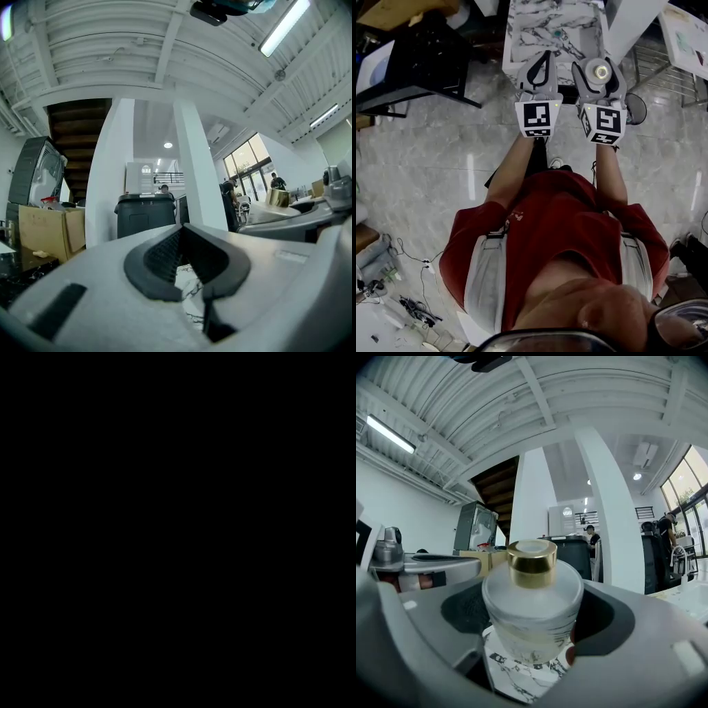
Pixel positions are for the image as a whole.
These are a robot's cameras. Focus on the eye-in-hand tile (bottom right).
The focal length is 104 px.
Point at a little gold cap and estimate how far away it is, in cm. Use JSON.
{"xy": [531, 560], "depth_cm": 5.4}
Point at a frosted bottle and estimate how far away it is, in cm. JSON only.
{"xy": [531, 615], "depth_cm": 4.7}
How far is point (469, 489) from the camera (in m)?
2.267
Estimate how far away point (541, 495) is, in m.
1.944
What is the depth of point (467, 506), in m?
1.691
